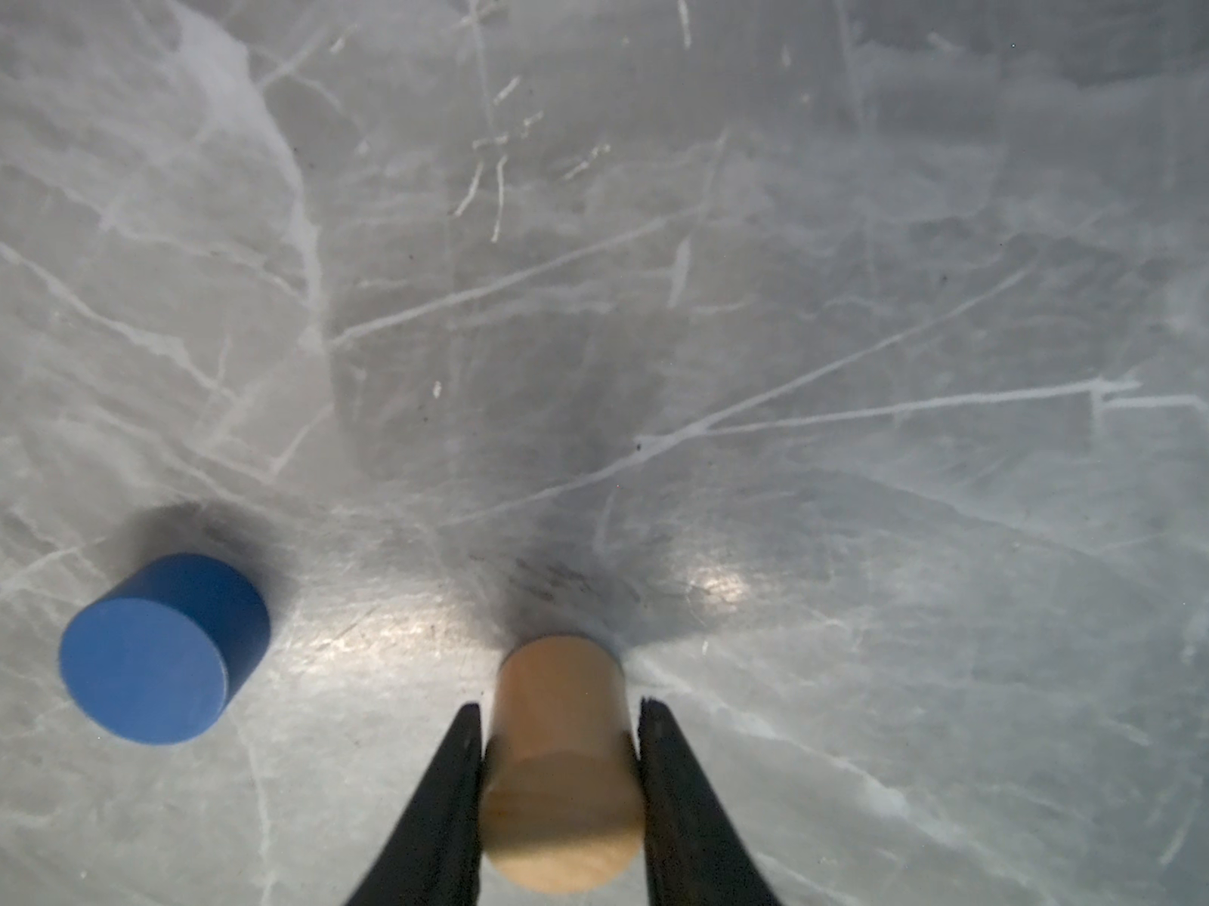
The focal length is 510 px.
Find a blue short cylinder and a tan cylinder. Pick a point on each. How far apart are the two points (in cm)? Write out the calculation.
Blue short cylinder: at (159, 655), depth ≈ 9.2 cm
Tan cylinder: at (562, 806), depth ≈ 7.9 cm
Difference across the image ≈ 7.5 cm
Depth difference = 9.2 − 7.9 = 1.3 cm
Distance = √(difference across the image² + depth difference²) = √(7.5² + 1.3²) = 7.6 cm
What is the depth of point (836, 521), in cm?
10.6
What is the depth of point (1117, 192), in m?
0.092
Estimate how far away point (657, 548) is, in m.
0.107
